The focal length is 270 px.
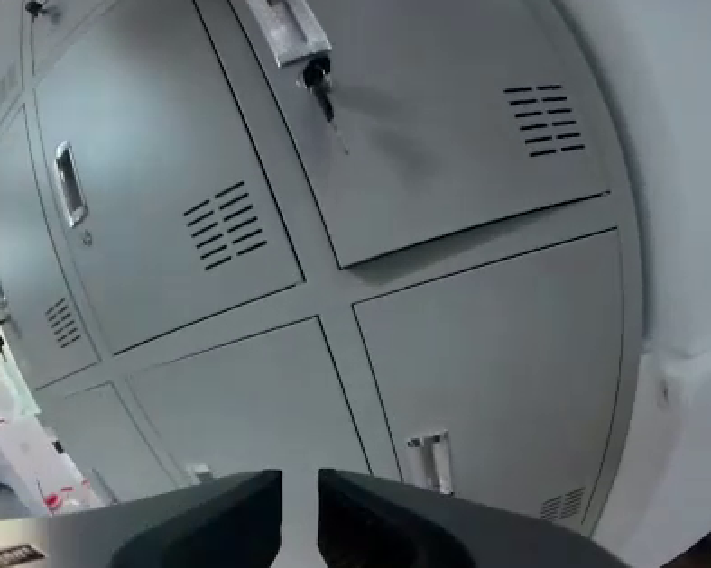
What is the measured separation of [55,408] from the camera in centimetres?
26.1

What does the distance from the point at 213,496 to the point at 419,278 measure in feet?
0.66

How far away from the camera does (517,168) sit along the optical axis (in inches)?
8.01

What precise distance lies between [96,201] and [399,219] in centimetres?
31.0

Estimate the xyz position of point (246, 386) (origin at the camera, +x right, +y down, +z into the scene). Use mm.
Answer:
(-107, 101, 242)

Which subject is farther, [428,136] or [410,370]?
[410,370]

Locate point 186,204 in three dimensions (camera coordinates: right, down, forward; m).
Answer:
(-0.148, -0.077, 0.217)

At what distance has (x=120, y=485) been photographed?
0.28 m

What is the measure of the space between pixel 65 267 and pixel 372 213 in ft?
1.20

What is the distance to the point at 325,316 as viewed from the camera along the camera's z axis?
0.23 metres

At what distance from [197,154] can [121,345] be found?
23.0cm

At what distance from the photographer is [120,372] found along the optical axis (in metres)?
0.24

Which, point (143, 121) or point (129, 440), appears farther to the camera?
point (129, 440)

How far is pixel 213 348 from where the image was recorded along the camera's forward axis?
0.24 metres

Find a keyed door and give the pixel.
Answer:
(452, 73)

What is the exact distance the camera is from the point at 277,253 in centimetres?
22.3

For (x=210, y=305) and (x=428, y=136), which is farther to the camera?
(x=210, y=305)

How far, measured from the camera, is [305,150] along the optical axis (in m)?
0.20
